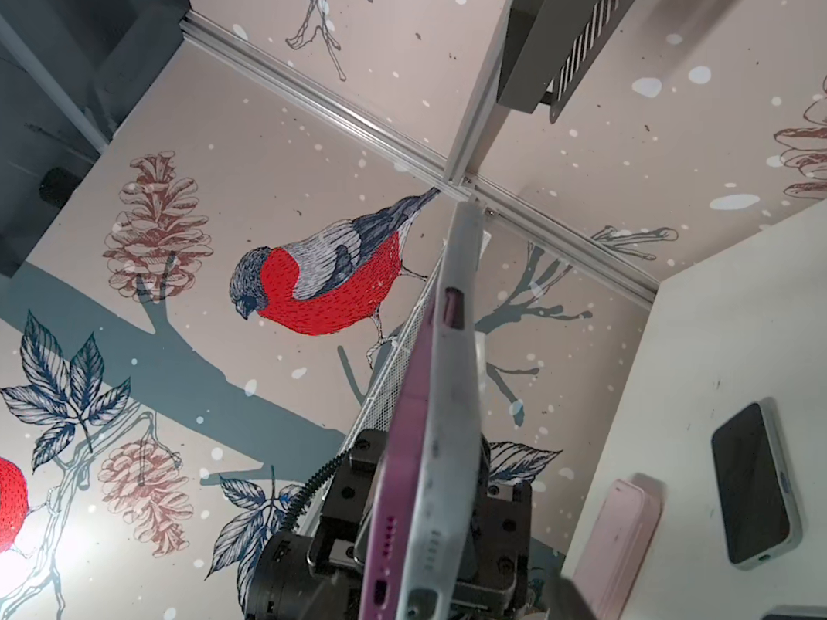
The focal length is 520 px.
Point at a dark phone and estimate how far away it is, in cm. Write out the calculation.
Pixel: (749, 473)
Edge pixels: (740, 411), (763, 558)
Span in pixels = √((763 - 740)² + (558 - 411)²) = 149 px
Real span ≈ 14.3 cm
Depth = focal length × real span / span in pixels = 520 × 14.3 / 149 = 49.9 cm
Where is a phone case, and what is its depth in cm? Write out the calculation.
Pixel: (610, 563)
Edge pixels: (587, 545), (639, 567)
Span in pixels = √((639 - 587)² + (567 - 545)²) = 56 px
Real span ≈ 6.8 cm
Depth = focal length × real span / span in pixels = 520 × 6.8 / 56 = 63.1 cm
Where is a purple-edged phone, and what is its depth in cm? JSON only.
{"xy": [409, 421], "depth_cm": 10.2}
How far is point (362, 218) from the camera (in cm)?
91.7
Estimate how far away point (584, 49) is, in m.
0.45
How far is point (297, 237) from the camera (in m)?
0.89
